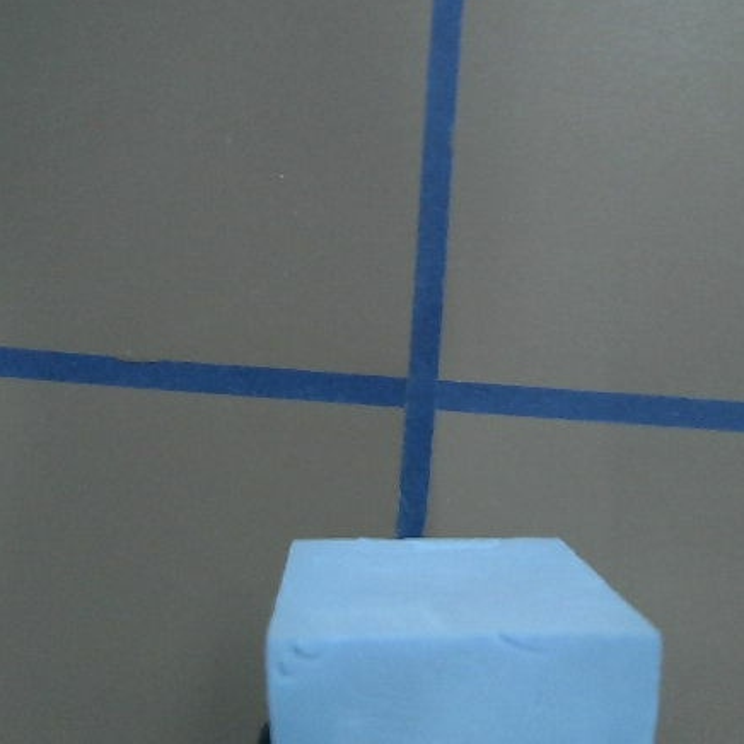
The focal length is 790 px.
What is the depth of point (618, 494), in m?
0.253
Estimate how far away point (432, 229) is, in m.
0.257
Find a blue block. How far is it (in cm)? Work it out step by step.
Position in the image: (403, 640)
Edge pixels: (267, 641), (659, 641)
Size in pixels = 659 - 267 = 392 px
True size: about 6.1 cm
Distance from the camera = focal length * true size / size in pixels = 790 * 6.1 / 392 = 12.3 cm
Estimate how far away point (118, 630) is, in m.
0.257
